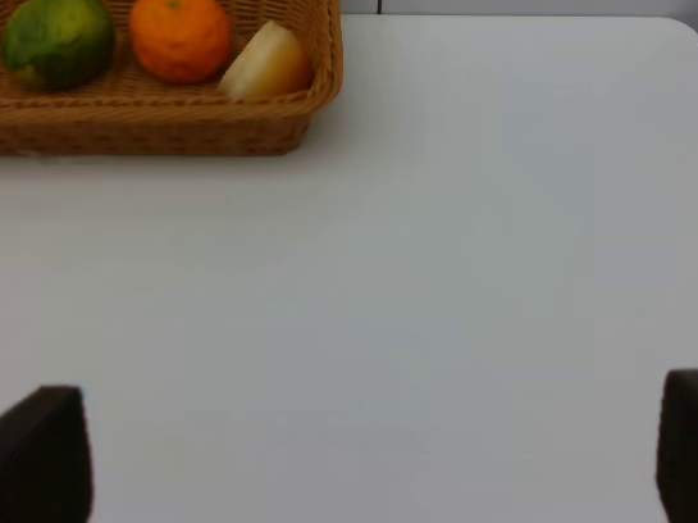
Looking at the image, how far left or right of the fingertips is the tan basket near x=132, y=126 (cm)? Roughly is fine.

left: 14

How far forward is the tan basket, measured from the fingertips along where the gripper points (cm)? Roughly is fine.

38

